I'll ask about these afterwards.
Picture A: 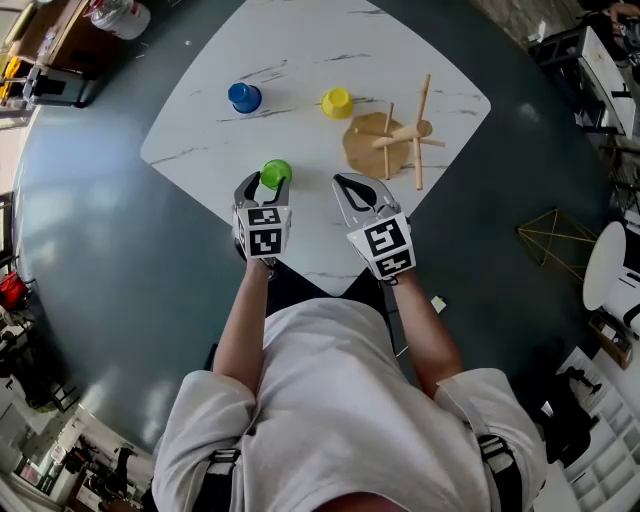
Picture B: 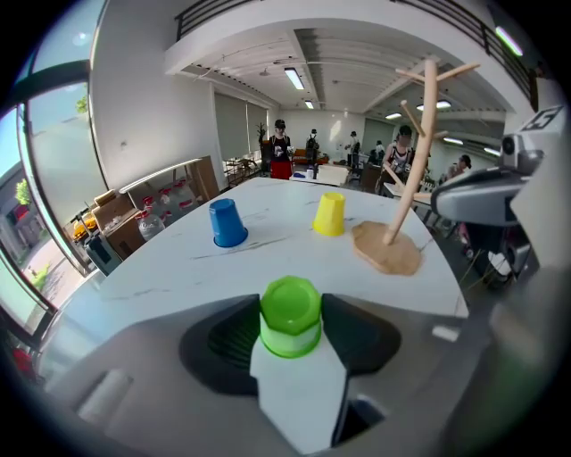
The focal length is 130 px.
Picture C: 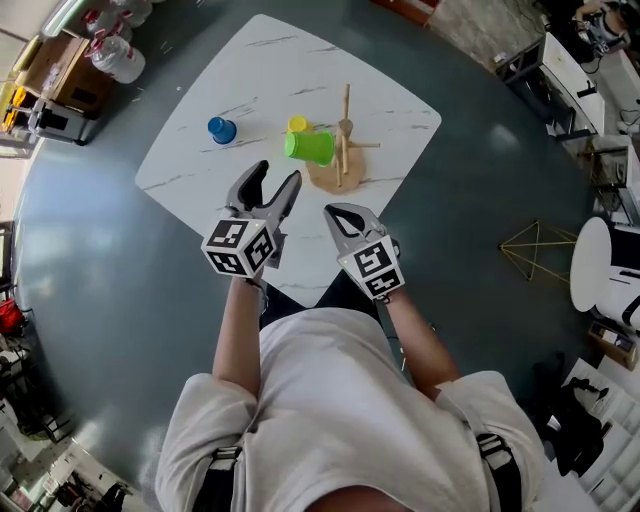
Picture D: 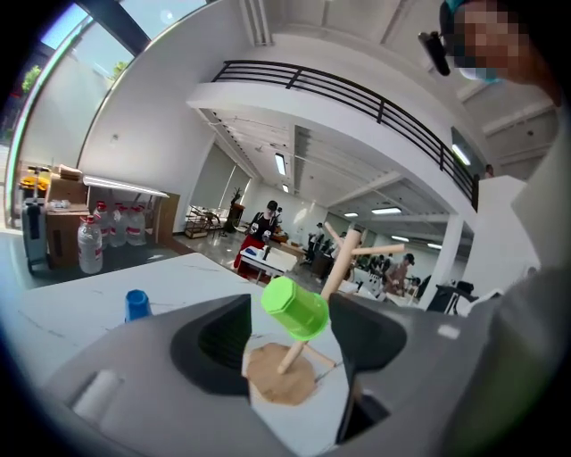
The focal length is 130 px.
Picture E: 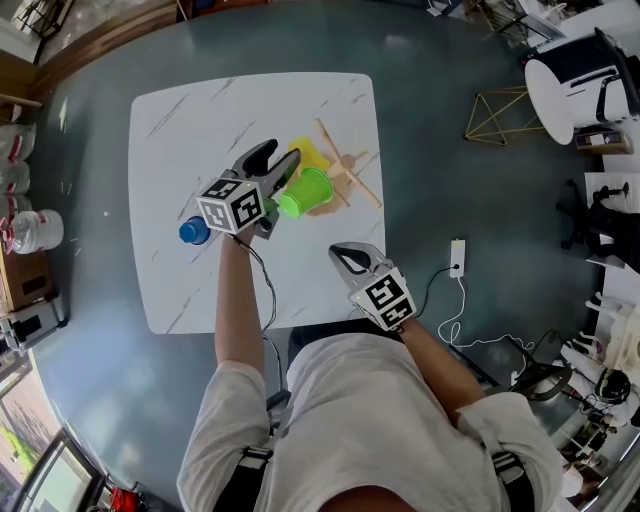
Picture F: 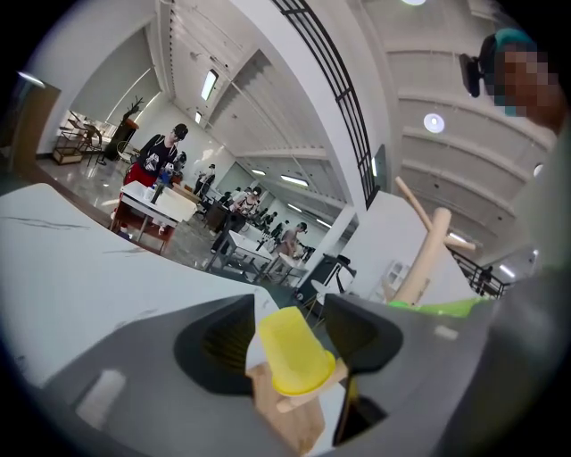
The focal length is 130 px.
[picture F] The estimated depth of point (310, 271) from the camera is 284.5 cm.
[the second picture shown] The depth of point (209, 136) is 238.5 cm.
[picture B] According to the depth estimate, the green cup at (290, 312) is 8.4 cm from the camera.
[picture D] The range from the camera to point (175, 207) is 243.3 cm.
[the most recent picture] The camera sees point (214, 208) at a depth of 335.8 cm.
